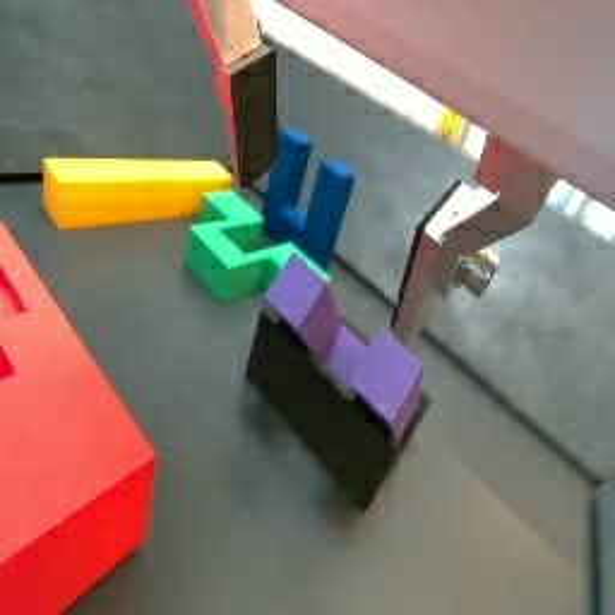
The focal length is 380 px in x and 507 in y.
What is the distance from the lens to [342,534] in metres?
0.235

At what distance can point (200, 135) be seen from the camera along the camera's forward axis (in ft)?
1.769

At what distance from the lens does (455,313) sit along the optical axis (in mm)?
444

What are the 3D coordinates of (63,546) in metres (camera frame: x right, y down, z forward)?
(-0.089, 0.067, 0.140)

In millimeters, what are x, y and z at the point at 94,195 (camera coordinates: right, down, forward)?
(-194, -81, 352)

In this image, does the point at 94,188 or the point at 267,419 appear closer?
the point at 267,419

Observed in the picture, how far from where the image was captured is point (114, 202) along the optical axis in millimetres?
370

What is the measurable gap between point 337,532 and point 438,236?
18.1cm

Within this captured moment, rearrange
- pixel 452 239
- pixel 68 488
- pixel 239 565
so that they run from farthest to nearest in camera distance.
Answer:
pixel 239 565 → pixel 68 488 → pixel 452 239

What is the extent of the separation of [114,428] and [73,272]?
0.191 m

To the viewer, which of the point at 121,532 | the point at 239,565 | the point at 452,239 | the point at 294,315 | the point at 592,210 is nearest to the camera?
the point at 452,239

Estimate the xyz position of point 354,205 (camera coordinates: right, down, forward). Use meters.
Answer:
(0.074, -0.108, 0.520)

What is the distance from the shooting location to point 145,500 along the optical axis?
0.564 feet

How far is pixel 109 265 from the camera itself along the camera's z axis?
13.08 inches

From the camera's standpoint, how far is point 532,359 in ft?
1.348

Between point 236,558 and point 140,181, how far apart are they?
0.973 feet

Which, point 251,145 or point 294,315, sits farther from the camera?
point 294,315

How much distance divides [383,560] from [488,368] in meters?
0.253

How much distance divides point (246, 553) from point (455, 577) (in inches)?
5.45

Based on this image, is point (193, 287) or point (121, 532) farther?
point (193, 287)

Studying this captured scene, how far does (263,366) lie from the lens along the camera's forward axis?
285 mm

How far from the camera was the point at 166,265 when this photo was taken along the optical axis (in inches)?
14.29

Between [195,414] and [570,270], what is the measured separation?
429 mm
